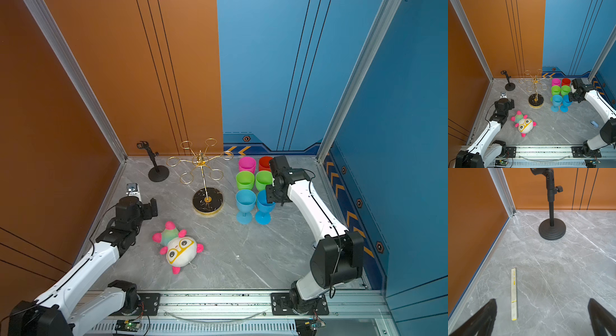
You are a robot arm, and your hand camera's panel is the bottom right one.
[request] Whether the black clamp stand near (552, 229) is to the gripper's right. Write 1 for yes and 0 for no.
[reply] 1
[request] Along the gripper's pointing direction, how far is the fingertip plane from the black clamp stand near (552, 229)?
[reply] 30.1 cm
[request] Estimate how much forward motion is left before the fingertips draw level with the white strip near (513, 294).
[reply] 12.1 cm
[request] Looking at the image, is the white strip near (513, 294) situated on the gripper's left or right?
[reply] Left
